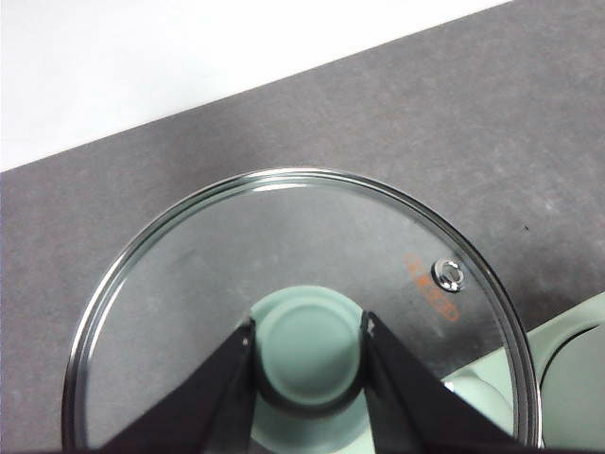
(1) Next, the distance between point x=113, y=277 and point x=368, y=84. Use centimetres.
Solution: 44.1 centimetres
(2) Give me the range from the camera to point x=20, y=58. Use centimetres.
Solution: 36.0 centimetres
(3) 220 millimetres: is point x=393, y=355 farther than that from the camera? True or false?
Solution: False
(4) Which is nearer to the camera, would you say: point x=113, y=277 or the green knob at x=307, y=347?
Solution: The green knob at x=307, y=347
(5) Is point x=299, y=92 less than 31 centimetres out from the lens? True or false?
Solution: False
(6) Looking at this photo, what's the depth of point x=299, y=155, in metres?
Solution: 0.475 metres
